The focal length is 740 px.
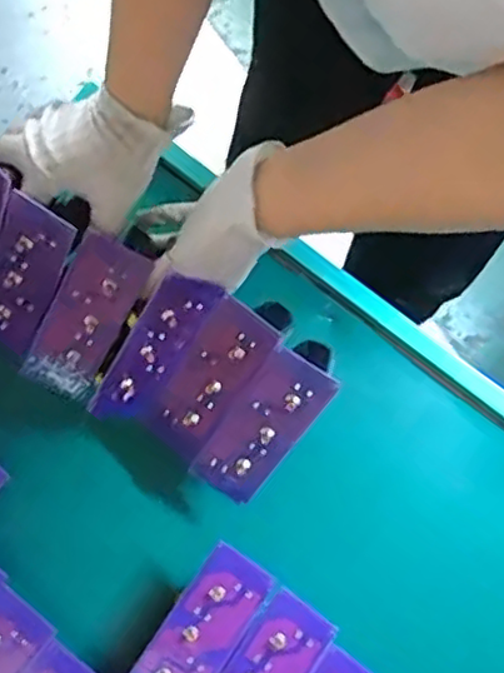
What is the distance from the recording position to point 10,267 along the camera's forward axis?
53.5 centimetres

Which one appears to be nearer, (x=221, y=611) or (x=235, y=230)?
(x=235, y=230)

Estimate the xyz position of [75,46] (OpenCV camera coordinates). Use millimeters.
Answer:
(-327, -534, 1346)

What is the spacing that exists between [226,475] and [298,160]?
0.824 ft

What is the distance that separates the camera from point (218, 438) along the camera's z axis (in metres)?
0.581

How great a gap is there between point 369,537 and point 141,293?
337mm

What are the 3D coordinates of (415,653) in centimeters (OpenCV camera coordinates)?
(14.8, 29.3, 71.0)

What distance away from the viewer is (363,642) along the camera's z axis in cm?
70.1

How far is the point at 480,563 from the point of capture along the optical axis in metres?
0.715

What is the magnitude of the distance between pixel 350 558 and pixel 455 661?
132mm

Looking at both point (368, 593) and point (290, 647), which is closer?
point (290, 647)

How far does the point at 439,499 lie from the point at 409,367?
12.5 cm

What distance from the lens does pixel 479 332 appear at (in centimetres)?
135.9

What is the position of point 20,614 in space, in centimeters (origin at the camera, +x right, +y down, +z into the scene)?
(-17.5, 21.1, 54.2)

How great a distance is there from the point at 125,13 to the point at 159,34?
0.025 metres

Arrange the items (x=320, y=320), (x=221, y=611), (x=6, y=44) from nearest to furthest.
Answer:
(x=221, y=611) < (x=320, y=320) < (x=6, y=44)

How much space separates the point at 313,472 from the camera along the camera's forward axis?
701mm

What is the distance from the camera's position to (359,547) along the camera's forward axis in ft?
2.327

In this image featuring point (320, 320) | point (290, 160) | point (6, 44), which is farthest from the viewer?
point (6, 44)

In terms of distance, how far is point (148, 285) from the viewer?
0.529 meters

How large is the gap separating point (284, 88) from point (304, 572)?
506mm

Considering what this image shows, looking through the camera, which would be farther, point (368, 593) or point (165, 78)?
point (368, 593)

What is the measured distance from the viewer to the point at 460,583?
0.715m
